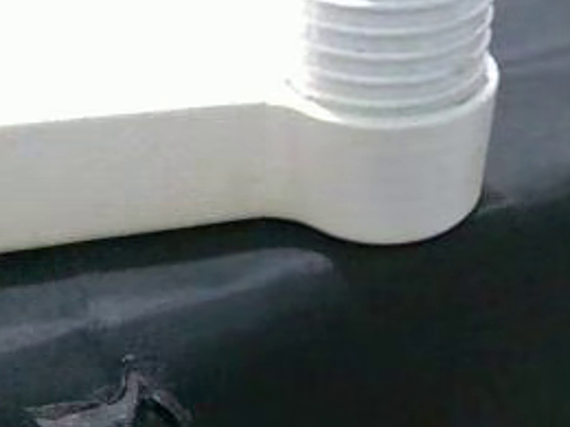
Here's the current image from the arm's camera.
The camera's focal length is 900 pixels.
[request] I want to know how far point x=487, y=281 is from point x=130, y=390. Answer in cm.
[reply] 13.0
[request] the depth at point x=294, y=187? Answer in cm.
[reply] 20.2
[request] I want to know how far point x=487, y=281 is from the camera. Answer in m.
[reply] 0.205
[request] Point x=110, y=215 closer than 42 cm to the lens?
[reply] yes
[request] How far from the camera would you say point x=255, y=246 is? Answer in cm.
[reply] 20.7
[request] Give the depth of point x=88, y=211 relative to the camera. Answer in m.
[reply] 0.203
